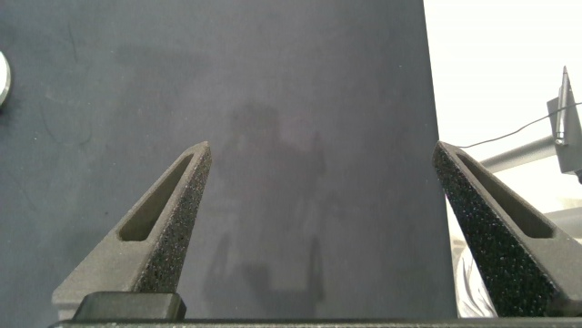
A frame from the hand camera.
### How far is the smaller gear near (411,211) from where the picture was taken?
I can't see the smaller gear here.

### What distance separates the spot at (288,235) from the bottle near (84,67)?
This photo doesn't show any bottle.

